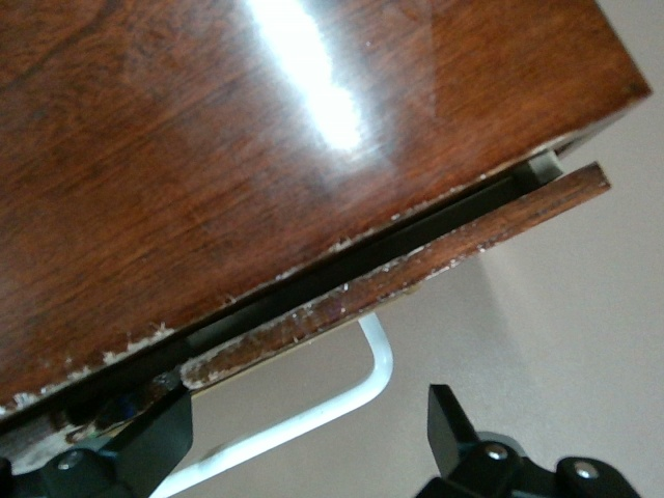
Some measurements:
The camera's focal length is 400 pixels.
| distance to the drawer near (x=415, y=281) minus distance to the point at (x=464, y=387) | -185 mm |
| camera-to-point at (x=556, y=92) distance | 102 mm |
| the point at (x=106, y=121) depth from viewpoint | 112 mm |
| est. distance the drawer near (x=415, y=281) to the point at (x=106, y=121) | 98 mm |
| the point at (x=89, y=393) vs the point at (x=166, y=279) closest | The point at (x=166, y=279) |
